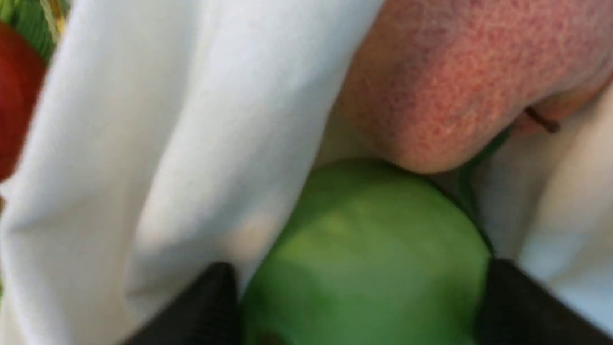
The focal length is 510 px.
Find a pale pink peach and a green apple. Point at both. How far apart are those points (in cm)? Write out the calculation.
Pale pink peach: at (478, 55), depth ≈ 10.0 cm
Green apple: at (364, 247), depth ≈ 10.6 cm
Difference in the image plane ≈ 4.4 cm
Depth difference = 10.6 - 10.0 = 0.6 cm
Total distance = √(difference in the image plane² + depth difference²) = √(4.4² + 0.6²) = 4.4 cm
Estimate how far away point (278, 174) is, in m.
0.090
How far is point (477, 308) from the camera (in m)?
0.116
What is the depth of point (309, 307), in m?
0.102
